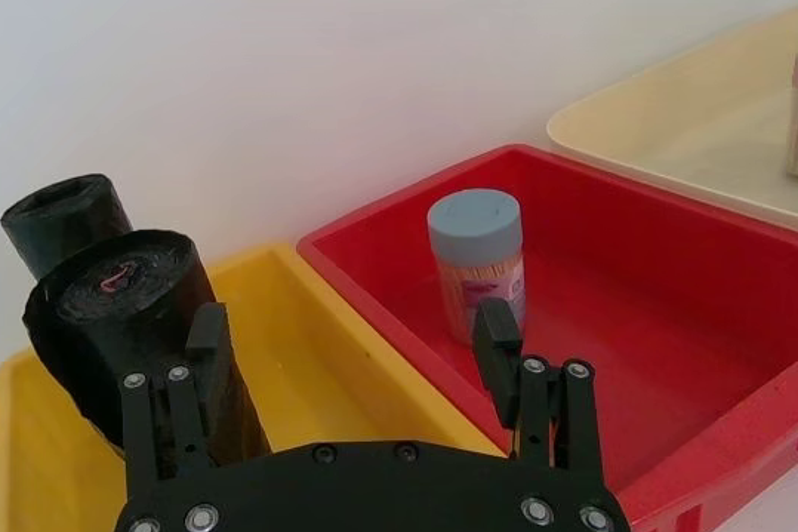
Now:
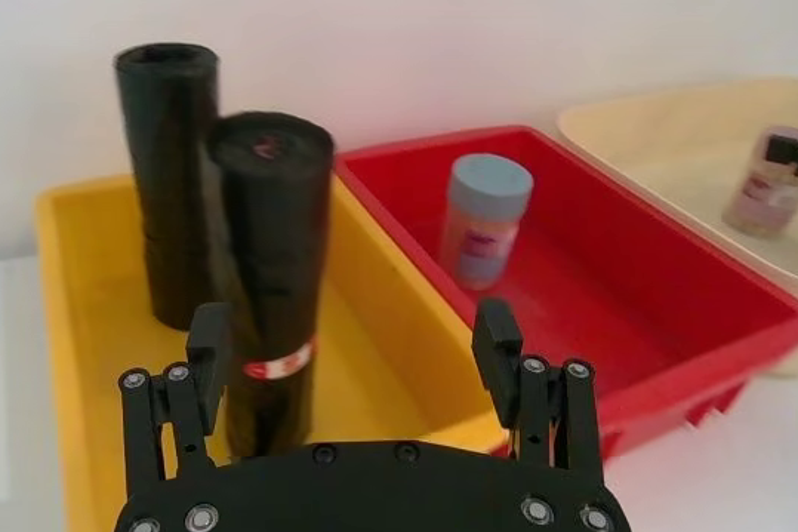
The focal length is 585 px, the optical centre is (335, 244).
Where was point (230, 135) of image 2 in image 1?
[83, 274]
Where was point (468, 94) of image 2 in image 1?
[441, 130]
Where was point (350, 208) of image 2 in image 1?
[320, 296]
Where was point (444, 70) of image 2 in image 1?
[405, 114]
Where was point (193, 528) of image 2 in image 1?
on the gripper
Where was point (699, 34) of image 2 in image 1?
out of view
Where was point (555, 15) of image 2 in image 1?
[509, 22]
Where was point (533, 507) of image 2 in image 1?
on the gripper
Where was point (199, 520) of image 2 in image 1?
on the gripper
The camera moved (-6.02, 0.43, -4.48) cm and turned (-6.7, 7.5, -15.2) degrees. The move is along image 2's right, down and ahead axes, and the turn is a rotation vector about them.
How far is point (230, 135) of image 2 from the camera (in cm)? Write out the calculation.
In image 1: (83, 274)
Lens distortion: small
With the camera's turn undone = (83, 274) rotated by (6.7, -7.5, 15.2) degrees = (-5, 123)
Shift in x = -5 − 230 = -235 px
Pixels from centre = -5 − 335 = -340 px
Depth = (focal length × move right − pixels from centre × move ahead) ÷ shift = (585 × (-6.02) − (-340) × (-4.48)) ÷ (-235) = (-3521.7 − 1523.2) ÷ (-235) = -5044.9 ÷ (-235) = 21.5 cm
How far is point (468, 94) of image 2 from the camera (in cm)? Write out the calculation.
In image 1: (441, 130)
Lens distortion: small
With the camera's turn undone = (441, 130) rotated by (6.7, -7.5, 15.2) degrees = (401, 83)
Shift in x = 401 − 468 = -67 px
Pixels from centre = 401 − 335 = 66 px
Depth = (focal length × move right − pixels from centre × move ahead) ÷ shift = (585 × (-6.02) − 66 × (-4.48)) ÷ (-67) = (-3521.7 − (-295.68)) ÷ (-67) = -3226.02 ÷ (-67) = 48.1 cm
